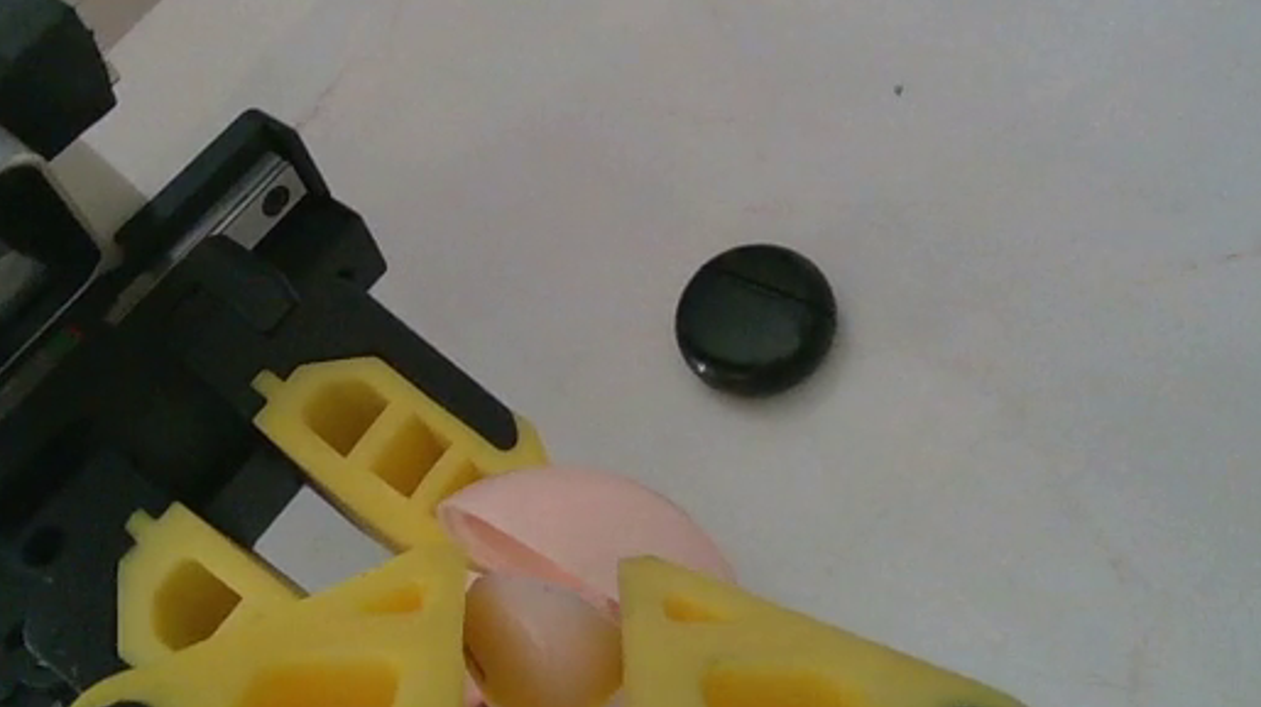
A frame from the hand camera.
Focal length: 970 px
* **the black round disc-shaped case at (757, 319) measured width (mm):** 49
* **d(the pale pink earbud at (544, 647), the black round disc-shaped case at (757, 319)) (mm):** 211
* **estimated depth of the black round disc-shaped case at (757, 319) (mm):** 290
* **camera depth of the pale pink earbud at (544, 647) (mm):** 90
